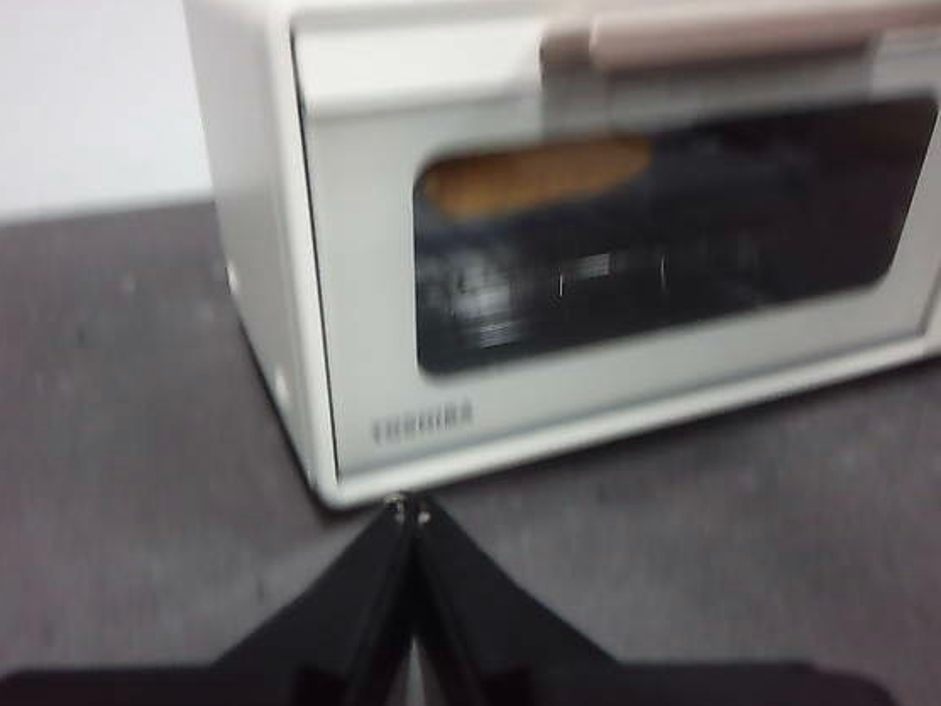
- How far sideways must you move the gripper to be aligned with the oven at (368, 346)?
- 1.6cm to the left
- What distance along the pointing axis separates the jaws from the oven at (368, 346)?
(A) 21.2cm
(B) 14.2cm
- B
